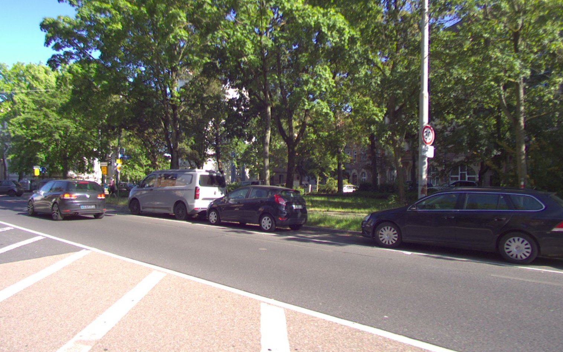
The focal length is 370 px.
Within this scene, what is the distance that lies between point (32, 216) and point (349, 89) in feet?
52.3

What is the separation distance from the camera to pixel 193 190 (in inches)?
555

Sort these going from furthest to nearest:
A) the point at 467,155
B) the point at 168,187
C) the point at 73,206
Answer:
the point at 467,155 → the point at 168,187 → the point at 73,206

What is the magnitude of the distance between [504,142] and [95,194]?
1481cm

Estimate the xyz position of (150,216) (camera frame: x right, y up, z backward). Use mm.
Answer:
(-5359, -1628, -14782)

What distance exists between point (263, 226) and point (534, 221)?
6.70 meters

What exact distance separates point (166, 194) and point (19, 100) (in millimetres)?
41928

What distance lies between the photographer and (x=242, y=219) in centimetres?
1223

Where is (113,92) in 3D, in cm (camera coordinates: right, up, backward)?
(-928, 449, -1972)

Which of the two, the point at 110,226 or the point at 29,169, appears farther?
the point at 29,169

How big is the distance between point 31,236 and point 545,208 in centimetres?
1107

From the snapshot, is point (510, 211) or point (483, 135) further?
point (483, 135)

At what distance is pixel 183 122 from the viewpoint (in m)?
26.0

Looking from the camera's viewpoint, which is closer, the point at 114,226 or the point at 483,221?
the point at 483,221

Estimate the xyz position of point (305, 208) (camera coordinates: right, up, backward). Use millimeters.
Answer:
(752, -1039, -12210)

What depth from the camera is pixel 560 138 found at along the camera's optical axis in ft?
51.2

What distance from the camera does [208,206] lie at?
1336 centimetres

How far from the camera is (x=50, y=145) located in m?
39.0

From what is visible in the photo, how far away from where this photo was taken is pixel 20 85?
45.5m

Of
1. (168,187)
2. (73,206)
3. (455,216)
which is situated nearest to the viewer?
(455,216)

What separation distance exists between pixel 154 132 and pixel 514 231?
28.4m

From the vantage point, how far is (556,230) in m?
7.47

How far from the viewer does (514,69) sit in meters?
13.0
